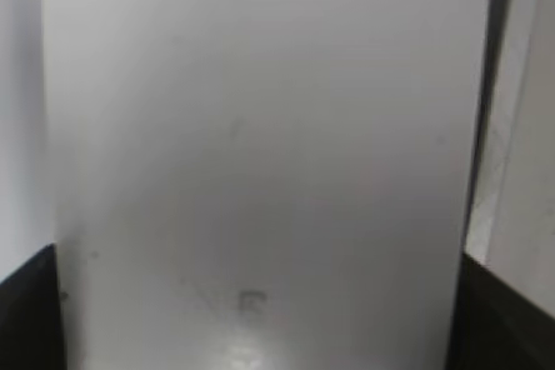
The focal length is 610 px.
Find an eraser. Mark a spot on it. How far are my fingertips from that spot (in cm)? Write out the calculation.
Where the fingertips would meet: pixel (244, 280), depth ≈ 12.1 cm
Eraser: pixel (268, 163), depth ≈ 9.3 cm
Forward = object depth - fingertip depth = 9.3 - 12.1 = -2.8 cm
Right of the fingertips ≈ 0.4 cm
Down from the fingertips ≈ -2.4 cm
Straight-line distance = √(forward² + right² + down²) = √((-2.8)² + 0.4² + (-2.4)²) = 3.7 cm
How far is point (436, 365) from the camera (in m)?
0.102
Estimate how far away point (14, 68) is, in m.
0.126
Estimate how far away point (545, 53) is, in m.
0.121
